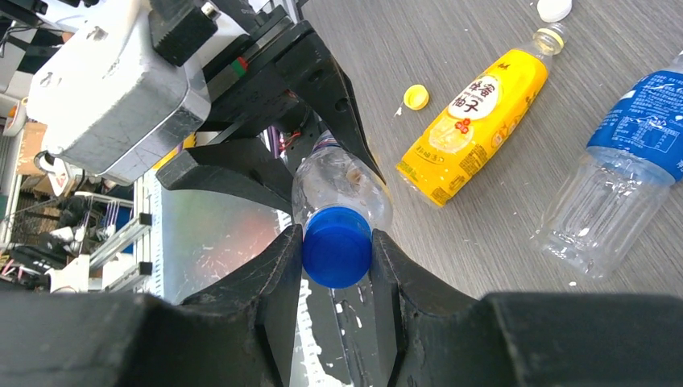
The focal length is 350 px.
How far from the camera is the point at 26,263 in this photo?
6.786 ft

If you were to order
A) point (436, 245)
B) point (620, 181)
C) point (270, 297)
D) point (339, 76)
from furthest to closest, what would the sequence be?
point (436, 245) → point (620, 181) → point (339, 76) → point (270, 297)

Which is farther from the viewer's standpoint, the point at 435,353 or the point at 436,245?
the point at 436,245

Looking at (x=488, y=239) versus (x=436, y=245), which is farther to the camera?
(x=436, y=245)

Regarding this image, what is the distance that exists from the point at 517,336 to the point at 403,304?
3.9 cm

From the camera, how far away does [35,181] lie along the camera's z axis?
101.72 inches

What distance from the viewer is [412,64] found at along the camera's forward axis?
0.47m

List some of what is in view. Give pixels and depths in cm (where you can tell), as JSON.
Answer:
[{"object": "blue cap", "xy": [337, 246], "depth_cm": 13.8}, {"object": "white cap", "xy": [555, 9]}, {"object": "blue label", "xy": [646, 122], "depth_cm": 25.9}, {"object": "yellow cap", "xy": [416, 97], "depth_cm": 44.3}]

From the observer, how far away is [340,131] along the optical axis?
18.9 cm

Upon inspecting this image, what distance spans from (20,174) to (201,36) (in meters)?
3.41

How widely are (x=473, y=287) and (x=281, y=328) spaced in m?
0.31

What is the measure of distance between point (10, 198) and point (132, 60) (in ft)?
11.04

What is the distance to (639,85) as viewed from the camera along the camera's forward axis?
0.27m

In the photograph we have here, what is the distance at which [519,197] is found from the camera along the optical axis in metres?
0.35

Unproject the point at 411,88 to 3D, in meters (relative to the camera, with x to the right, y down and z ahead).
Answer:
(0.088, -0.137, 0.448)

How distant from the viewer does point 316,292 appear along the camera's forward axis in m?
0.47

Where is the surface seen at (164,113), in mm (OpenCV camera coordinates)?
(-50, -23, 97)

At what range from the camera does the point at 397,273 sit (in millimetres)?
92
